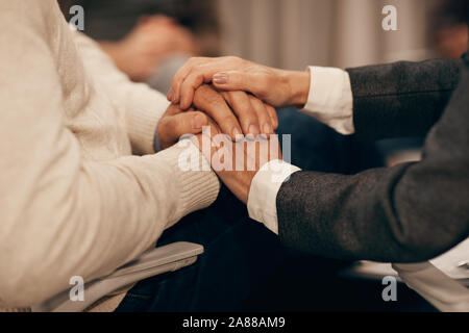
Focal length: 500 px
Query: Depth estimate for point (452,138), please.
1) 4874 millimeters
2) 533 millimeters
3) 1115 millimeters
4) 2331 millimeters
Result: 2
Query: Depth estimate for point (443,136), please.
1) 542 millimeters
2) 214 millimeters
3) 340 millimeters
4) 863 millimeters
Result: 1
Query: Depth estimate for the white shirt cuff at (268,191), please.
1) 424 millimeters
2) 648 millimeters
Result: 2
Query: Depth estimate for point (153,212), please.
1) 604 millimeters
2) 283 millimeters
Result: 1
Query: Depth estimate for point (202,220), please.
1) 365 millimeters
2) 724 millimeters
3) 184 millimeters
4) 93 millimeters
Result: 2
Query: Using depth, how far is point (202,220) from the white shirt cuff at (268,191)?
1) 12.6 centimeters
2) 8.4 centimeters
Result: 1
